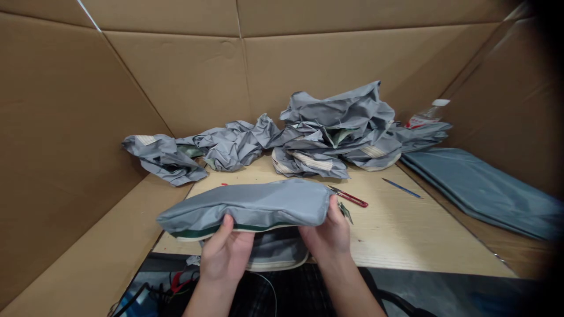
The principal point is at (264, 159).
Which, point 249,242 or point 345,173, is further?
point 345,173

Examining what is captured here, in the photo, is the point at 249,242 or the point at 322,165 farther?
the point at 322,165

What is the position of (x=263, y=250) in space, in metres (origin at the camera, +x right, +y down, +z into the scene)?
(-0.002, 0.213, 0.246)

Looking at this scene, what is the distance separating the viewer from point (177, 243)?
0.299m

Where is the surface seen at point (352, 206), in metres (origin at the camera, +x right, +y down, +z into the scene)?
(0.223, 0.162, 0.354)

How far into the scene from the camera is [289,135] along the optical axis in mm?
388

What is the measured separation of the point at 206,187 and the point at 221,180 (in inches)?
2.00

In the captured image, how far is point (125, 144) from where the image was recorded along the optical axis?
38.5 centimetres

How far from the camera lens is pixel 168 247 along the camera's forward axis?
0.290 m

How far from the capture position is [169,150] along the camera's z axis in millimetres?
376

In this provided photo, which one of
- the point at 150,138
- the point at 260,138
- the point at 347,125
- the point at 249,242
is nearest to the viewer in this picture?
the point at 249,242

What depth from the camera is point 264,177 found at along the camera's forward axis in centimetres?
45.0

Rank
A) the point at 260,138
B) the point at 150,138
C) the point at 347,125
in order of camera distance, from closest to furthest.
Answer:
the point at 347,125 → the point at 150,138 → the point at 260,138

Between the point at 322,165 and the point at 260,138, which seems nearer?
the point at 322,165

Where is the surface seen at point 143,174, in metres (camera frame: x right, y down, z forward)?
(-0.397, 0.069, 0.460)

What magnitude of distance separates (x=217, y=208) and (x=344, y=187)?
0.377 m

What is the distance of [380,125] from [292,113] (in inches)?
9.28

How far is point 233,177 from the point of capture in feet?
1.497

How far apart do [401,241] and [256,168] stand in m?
0.412

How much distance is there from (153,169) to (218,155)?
0.187 meters

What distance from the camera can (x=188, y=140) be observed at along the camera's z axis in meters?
0.490

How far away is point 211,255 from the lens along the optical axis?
16.0cm

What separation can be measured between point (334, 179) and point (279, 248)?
0.300m
